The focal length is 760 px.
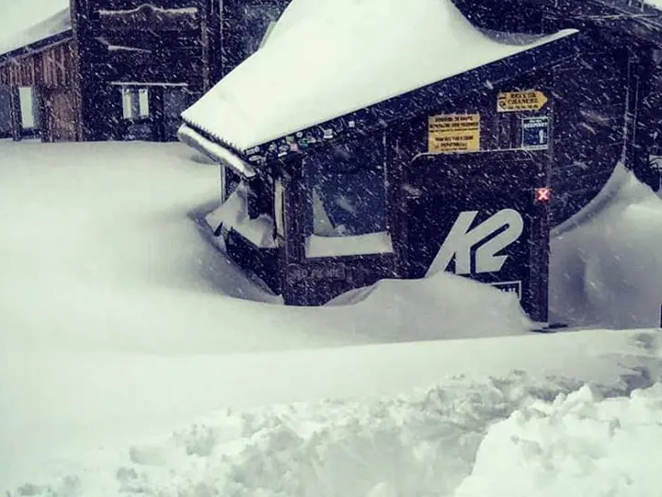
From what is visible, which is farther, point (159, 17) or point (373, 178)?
point (159, 17)

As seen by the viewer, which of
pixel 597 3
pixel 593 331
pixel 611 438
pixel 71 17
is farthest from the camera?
pixel 71 17

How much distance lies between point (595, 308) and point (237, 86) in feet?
24.5

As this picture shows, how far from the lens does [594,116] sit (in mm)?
14392

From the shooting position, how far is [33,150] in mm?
21766

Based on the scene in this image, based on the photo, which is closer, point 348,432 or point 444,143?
point 348,432

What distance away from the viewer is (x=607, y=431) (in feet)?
15.4

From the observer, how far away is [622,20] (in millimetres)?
13438

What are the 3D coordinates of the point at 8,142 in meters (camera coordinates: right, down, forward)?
(-9.75, -3.22, 23.44)

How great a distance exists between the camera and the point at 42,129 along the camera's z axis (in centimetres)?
2280

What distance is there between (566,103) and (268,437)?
11.2m

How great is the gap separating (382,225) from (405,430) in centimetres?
645

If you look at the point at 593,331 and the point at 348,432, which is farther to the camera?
the point at 593,331

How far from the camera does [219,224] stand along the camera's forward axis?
13707 mm

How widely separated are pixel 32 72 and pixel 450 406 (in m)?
20.1

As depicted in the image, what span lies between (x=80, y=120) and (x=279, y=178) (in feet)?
44.1

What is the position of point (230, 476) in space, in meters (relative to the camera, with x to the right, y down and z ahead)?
(-0.58, 1.32, 4.42)

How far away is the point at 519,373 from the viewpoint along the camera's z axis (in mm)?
6167

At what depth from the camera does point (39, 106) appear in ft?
74.8

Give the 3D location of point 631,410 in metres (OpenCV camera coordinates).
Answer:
(2.01, 1.08, 5.01)

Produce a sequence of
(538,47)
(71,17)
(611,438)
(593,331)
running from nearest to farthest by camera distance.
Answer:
(611,438) < (593,331) < (538,47) < (71,17)

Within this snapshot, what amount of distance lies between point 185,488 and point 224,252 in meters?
9.08

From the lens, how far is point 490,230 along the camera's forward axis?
11299mm
